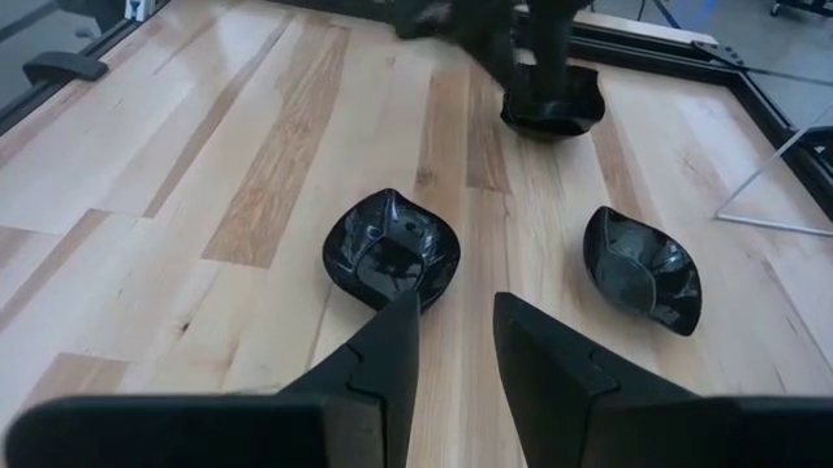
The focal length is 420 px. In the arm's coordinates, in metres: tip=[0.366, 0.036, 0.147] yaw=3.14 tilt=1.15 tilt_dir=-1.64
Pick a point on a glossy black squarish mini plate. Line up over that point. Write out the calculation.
Glossy black squarish mini plate: pixel (392, 245)
Where the gripper would land: below the picture
Error right in the picture ~ -0.009 m
Error up in the picture ~ 0.137 m
Picture right, in the arm's axes = (cos(yaw), sin(yaw)) = (cos(3.14), sin(3.14)) = (-1.000, 0.002)
Picture up, in the arm's axes = (-sin(yaw), cos(yaw)) = (-0.002, -1.000)
Move = error right * picture right + error up * picture up = -0.009 * (-1.000, 0.002) + 0.137 * (-0.002, -1.000) = (0.009, -0.137) m
New position = tip + move = (0.366, 0.036) + (0.009, -0.137) = (0.375, -0.101) m
Distance to move = sqrt(0.009**2 + (-0.137)**2) = 0.137 m
Lined up already (within 0.02 m)? 0.137 >= 0.02, so no
